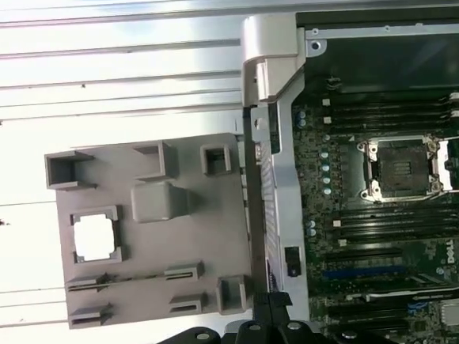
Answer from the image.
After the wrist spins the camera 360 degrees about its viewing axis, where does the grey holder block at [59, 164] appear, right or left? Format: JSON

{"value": "left"}

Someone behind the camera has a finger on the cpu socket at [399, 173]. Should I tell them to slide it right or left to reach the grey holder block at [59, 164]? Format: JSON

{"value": "left"}

